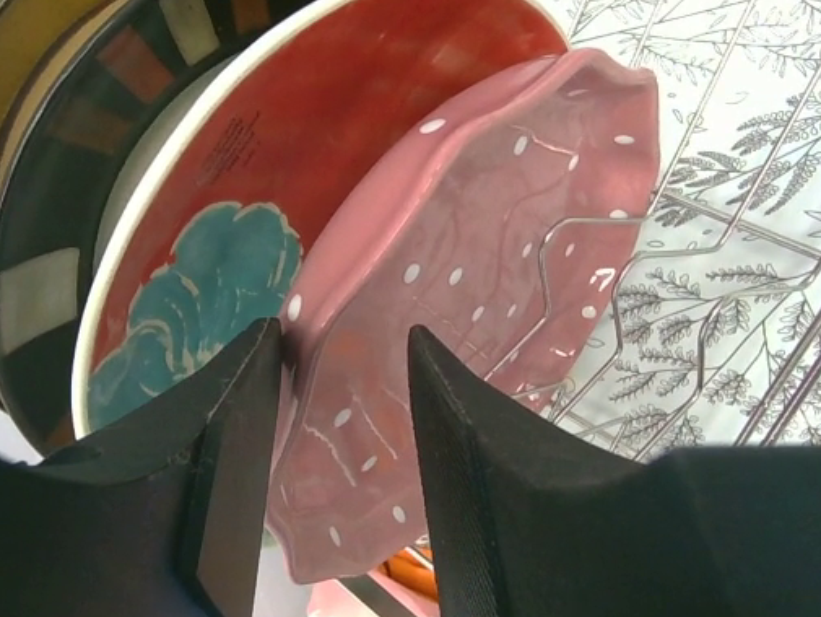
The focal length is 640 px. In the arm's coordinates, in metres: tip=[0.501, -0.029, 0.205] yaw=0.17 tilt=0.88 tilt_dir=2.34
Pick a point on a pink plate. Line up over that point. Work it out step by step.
Pink plate: at (490, 267)
Spot straight below the gripper: (429, 296)
Offset right in the image ≈ 0.004 m
Offset up in the image ≈ 0.003 m
Image right, in the arm's axes = (cos(yaw), sin(yaw)) = (cos(0.17), sin(0.17)) = (0.986, 0.169)
Image up, in the arm's axes = (-sin(yaw), cos(yaw)) = (-0.169, 0.986)
Move = offset right × image right + offset up × image up = 0.004 × (0.986, 0.169) + 0.003 × (-0.169, 0.986) = (0.003, 0.004) m
Target = tip + move = (0.501, -0.029) + (0.003, 0.004) = (0.504, -0.025) m
Length of the move = √(0.003² + 0.004²) = 0.005 m
Already lined up (within 0.02 m)? 0.005 < 0.02, so yes
